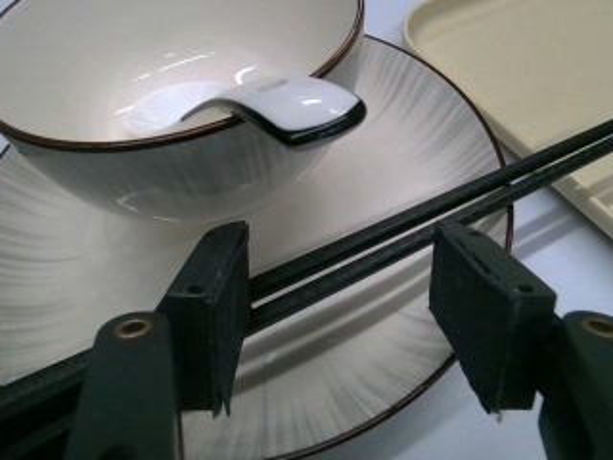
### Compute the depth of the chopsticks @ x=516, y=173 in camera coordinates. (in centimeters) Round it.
13 cm

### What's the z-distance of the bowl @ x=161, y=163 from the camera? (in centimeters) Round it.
10 cm

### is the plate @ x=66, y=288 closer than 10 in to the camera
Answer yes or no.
yes

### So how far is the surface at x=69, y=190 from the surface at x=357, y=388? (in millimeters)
96 mm

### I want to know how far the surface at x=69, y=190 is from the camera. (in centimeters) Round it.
11 cm

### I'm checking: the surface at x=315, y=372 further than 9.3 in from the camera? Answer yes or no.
no

